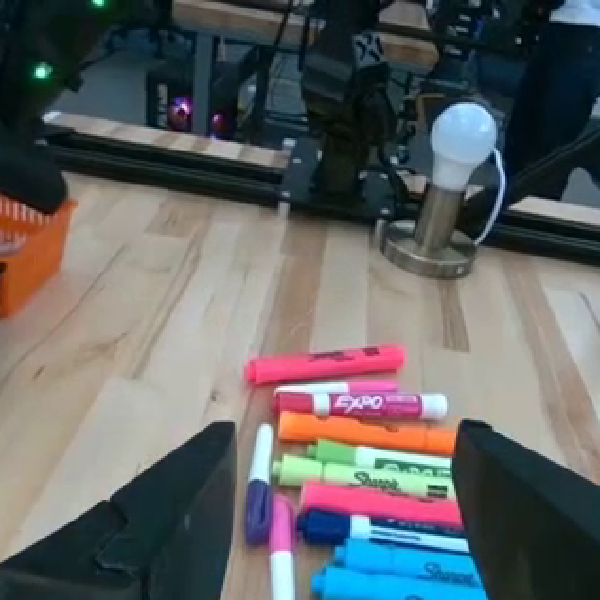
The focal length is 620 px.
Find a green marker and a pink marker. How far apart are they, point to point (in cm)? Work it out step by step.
Green marker: at (296, 470), depth ≈ 35.4 cm
Pink marker: at (317, 366), depth ≈ 43.6 cm
Gap across the image ≈ 5.9 cm
Depth gap = 43.6 - 35.4 = 8.2 cm
Distance = sqrt(gap across the image^2 + depth gap^2) = sqrt(5.9^2 + 8.2^2) = 10.1 cm
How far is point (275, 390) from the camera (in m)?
0.411
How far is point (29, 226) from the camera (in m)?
0.510
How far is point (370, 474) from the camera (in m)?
0.357
